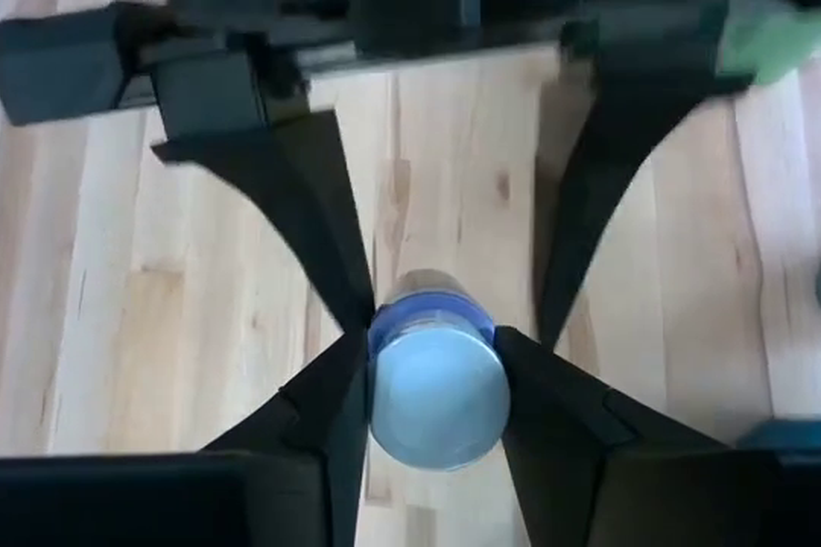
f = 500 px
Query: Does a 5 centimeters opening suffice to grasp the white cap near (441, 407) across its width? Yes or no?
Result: Yes.
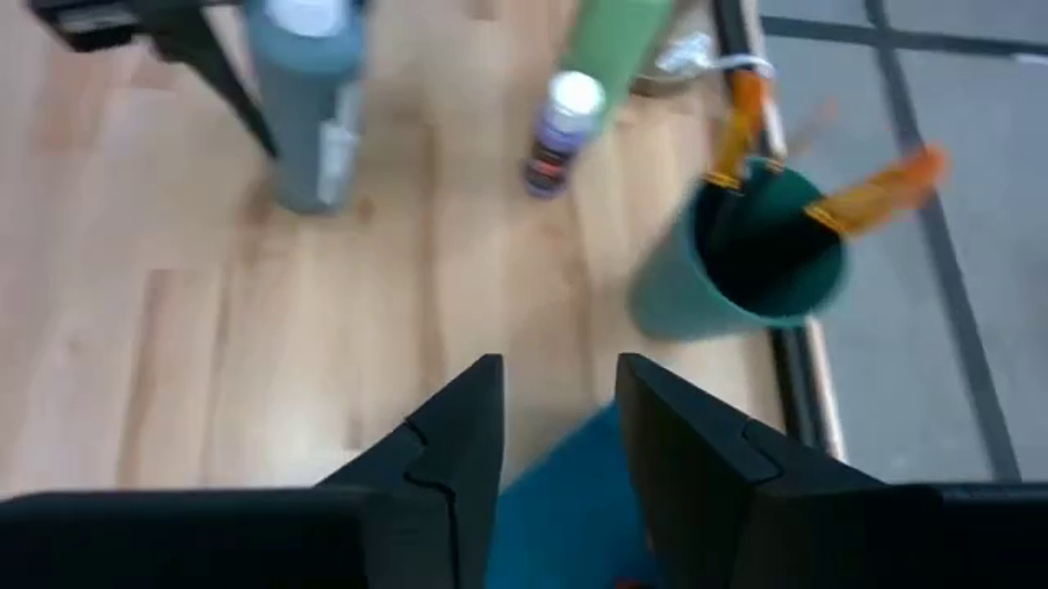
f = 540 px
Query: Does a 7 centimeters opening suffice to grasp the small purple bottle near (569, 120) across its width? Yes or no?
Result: Yes.
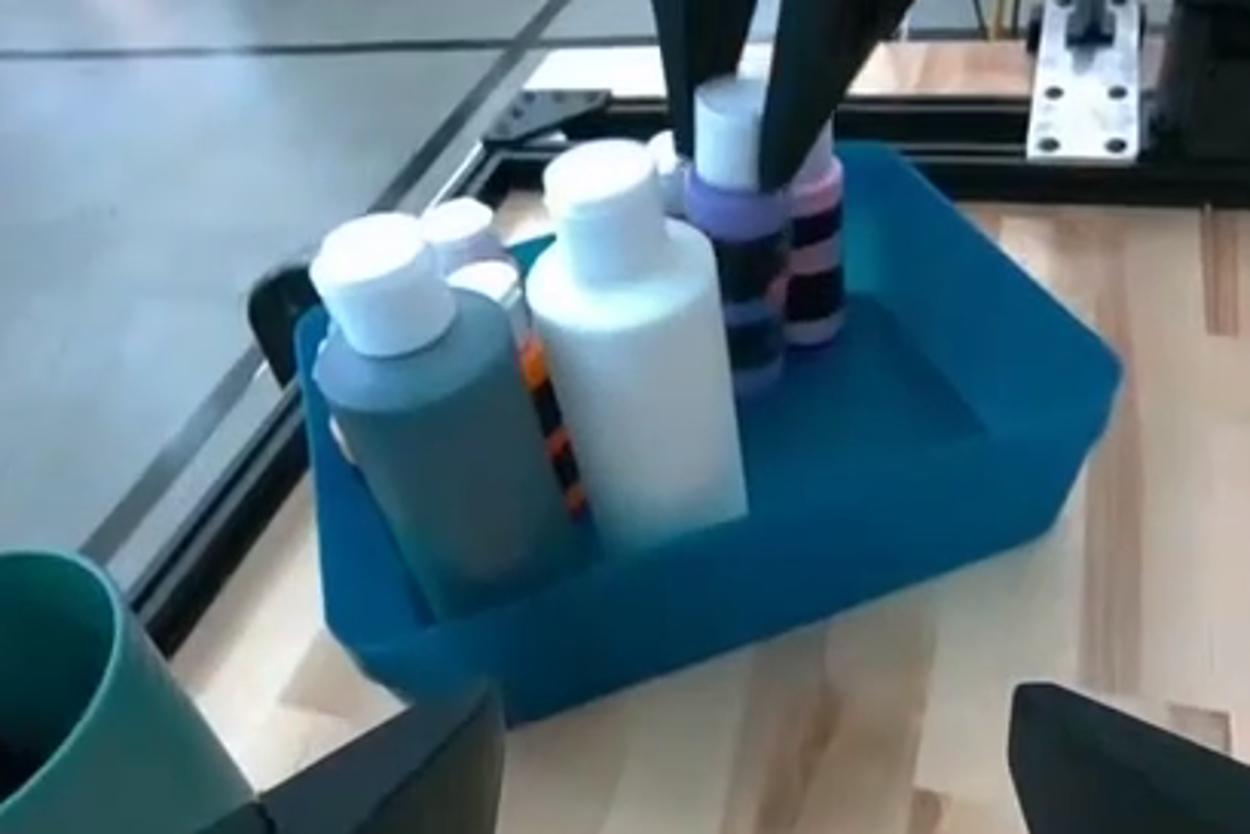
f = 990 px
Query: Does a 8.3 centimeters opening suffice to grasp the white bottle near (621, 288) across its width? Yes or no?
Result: Yes.
